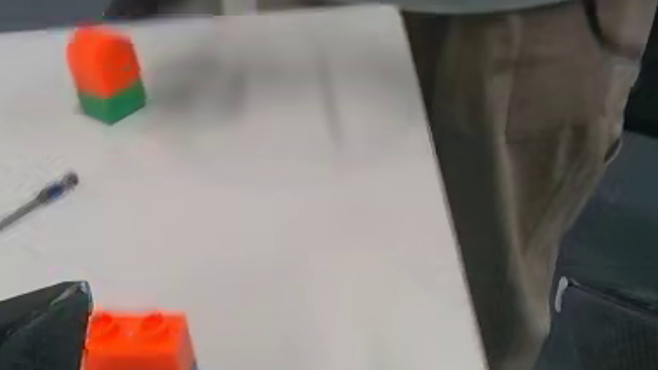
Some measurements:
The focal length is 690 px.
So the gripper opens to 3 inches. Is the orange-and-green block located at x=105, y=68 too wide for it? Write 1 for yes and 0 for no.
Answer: 0
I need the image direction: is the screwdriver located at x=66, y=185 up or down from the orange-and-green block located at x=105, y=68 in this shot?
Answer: Down.
